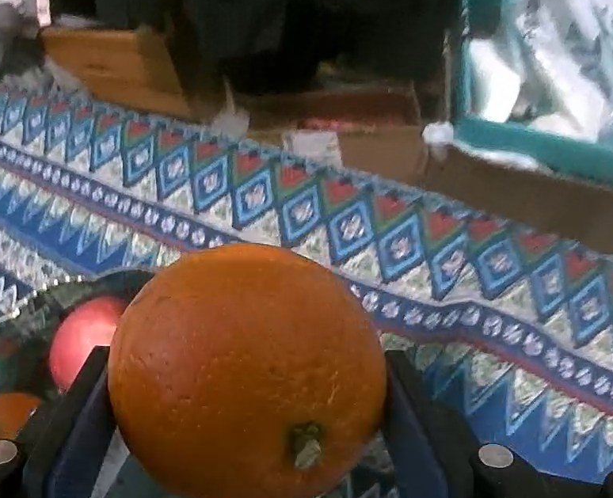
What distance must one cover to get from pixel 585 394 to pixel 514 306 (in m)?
0.072

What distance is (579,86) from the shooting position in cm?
40.5

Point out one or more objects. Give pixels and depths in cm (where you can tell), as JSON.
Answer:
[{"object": "teal bin", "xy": [608, 160], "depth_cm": 36.8}, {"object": "orange", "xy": [249, 385], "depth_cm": 8.5}, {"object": "red apple", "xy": [83, 342]}]

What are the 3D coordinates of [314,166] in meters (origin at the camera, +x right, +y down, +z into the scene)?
(0.006, -0.058, 0.341)

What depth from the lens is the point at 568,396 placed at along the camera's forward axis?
0.796 ft

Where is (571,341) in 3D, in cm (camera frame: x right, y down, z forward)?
(15.9, 5.5, 25.7)

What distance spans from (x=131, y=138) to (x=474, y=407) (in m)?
0.320

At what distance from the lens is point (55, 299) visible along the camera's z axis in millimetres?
278

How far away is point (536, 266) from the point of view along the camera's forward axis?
0.878 feet

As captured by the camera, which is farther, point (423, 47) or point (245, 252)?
point (423, 47)

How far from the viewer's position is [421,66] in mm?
626

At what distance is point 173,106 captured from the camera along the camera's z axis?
83.7cm

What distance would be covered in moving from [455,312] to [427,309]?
0.023 metres

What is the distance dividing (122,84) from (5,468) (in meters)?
0.893

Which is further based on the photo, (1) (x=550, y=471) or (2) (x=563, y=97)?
(2) (x=563, y=97)

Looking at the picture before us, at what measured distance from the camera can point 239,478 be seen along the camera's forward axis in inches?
3.45

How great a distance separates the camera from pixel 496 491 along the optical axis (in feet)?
0.222
